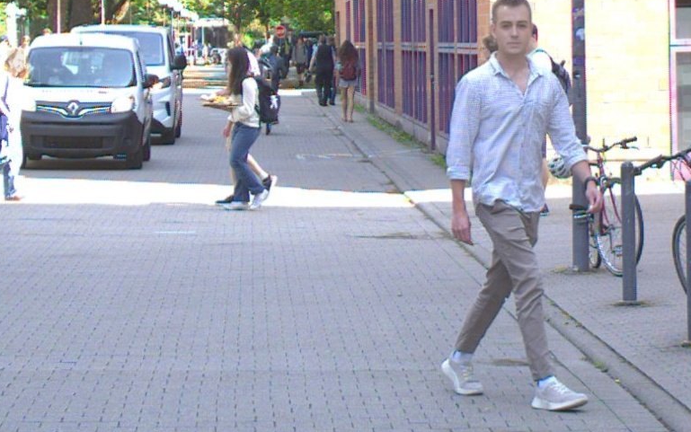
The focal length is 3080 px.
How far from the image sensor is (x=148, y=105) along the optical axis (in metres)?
40.8

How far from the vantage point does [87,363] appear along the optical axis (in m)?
15.8

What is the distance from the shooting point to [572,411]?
525 inches

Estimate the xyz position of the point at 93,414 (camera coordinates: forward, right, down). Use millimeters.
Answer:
(13488, -1100, 860)

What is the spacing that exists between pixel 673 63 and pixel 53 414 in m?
21.4

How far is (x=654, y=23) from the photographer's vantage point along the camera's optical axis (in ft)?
112

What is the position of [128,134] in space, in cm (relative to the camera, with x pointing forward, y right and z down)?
(3994, -281, -106)

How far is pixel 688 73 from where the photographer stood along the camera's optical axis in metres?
34.2

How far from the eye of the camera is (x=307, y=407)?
13987mm

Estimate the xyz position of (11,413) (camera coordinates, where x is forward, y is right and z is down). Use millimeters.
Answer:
(13533, -1465, 861)

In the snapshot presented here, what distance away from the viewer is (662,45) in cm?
3421

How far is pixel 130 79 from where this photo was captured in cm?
4203

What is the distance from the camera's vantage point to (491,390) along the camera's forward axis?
556 inches
